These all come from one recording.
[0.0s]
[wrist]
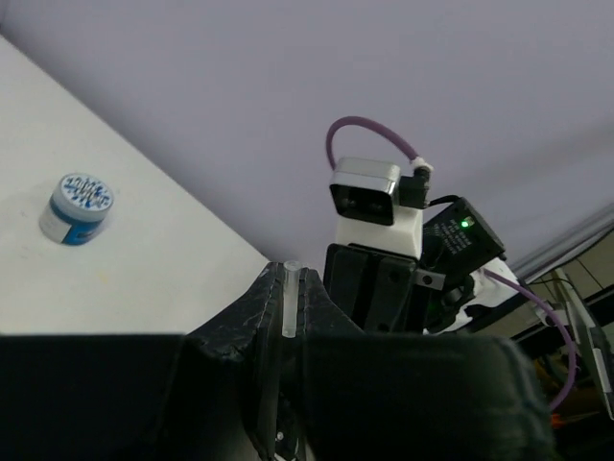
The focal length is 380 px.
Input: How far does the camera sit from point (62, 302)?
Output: about 16.9 inches
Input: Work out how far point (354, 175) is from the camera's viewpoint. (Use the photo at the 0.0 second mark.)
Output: about 9.2 inches
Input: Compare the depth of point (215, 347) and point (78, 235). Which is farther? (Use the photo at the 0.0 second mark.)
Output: point (78, 235)
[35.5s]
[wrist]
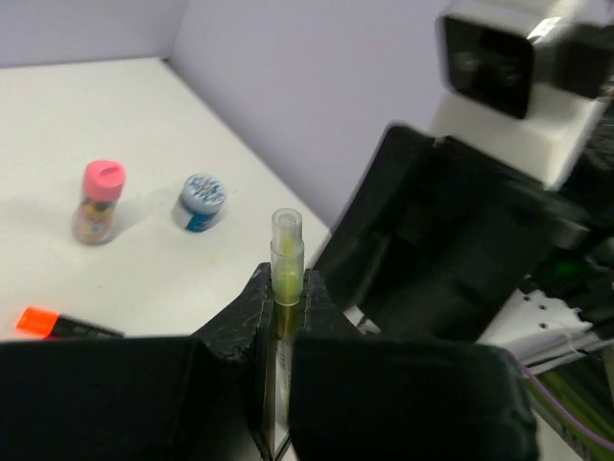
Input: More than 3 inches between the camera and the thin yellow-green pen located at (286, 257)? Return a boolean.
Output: true
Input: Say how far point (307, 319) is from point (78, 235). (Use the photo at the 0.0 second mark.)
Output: about 18.8 inches
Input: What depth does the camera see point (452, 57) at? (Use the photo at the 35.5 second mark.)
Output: about 5.9 inches
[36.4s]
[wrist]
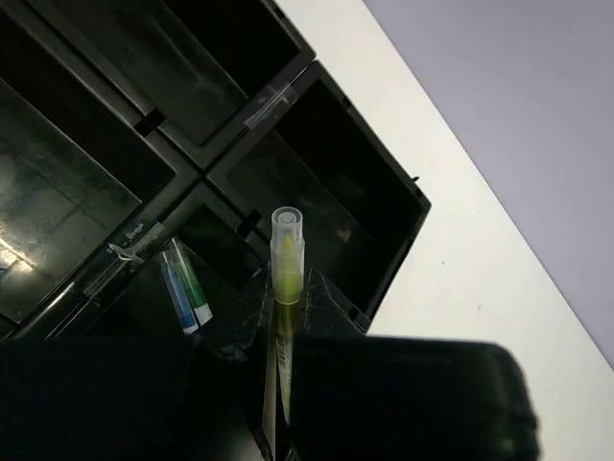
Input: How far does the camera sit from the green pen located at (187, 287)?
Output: about 9.8 inches
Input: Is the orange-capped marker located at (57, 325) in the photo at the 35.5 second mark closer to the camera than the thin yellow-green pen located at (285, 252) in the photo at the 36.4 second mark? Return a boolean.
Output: false
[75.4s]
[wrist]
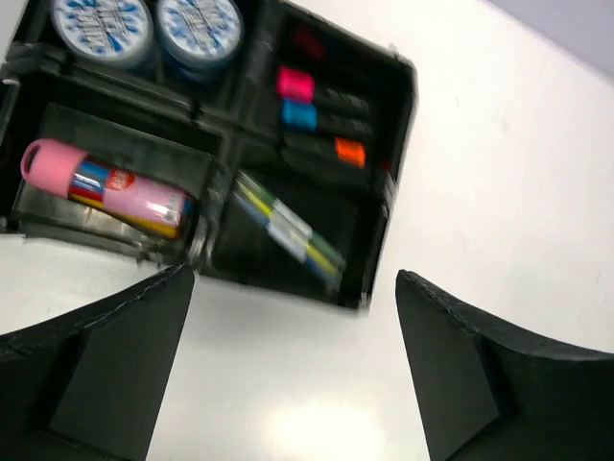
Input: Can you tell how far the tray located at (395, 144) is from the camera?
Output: about 15.3 inches
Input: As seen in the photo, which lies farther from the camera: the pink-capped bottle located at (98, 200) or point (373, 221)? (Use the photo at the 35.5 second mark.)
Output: the pink-capped bottle located at (98, 200)
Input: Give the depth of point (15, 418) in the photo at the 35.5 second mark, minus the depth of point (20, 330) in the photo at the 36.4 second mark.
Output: -4.6 inches
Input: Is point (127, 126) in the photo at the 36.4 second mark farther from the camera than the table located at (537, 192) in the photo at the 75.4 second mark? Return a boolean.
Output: false
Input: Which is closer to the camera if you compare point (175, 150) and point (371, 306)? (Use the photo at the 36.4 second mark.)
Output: point (175, 150)
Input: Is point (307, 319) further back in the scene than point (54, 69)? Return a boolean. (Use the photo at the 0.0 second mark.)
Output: false
